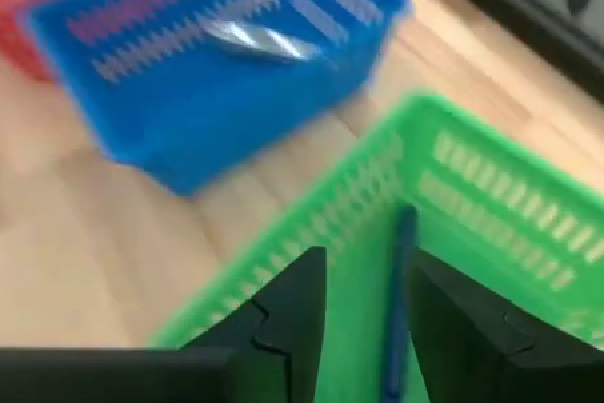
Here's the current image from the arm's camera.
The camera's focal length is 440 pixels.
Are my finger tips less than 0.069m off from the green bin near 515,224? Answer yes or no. no
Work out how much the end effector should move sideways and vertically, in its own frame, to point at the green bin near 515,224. right 0.067m, down 0.022m
